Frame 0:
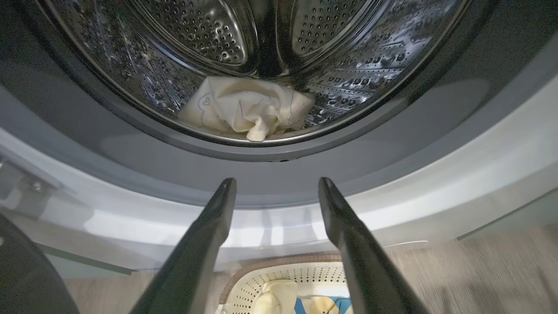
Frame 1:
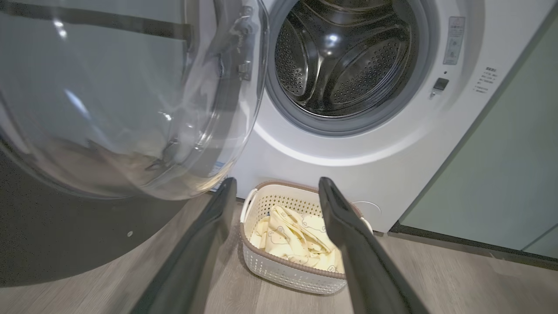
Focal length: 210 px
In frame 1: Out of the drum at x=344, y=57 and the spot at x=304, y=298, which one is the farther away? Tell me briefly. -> I'd go with the spot at x=304, y=298.
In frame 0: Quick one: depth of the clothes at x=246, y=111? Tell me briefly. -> Around 262 millimetres.
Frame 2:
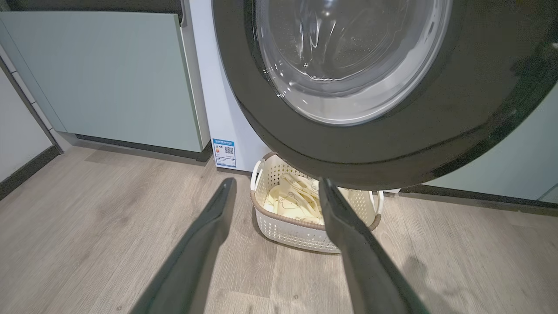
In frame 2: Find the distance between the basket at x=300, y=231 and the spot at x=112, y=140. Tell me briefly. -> It comes to 740 millimetres.
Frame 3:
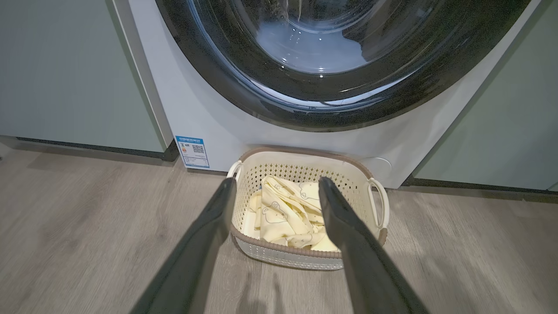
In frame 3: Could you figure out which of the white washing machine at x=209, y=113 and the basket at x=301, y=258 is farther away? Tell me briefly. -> The white washing machine is farther.
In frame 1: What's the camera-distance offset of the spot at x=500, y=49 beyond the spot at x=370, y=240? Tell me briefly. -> That's about 280 millimetres.
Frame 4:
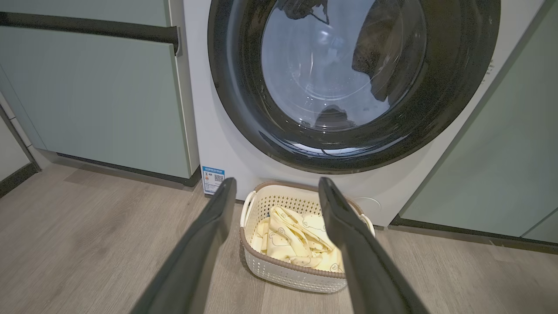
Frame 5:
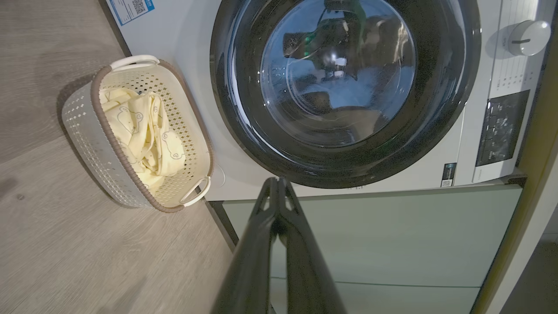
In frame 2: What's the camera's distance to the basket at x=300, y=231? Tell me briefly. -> Its depth is about 463 millimetres.
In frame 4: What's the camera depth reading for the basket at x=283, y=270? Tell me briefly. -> About 444 millimetres.
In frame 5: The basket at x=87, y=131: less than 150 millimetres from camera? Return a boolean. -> false
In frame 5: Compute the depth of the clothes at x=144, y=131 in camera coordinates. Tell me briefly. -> Looks like 423 millimetres.
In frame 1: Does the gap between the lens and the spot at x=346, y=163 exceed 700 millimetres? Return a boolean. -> false
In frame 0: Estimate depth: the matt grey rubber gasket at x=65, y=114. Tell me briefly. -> 138 millimetres or so.
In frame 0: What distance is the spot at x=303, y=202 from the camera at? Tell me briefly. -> It's roughly 225 millimetres from the lens.
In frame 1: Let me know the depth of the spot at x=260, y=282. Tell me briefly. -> Looks like 523 millimetres.
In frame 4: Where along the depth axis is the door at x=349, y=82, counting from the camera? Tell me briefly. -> 442 millimetres or so.
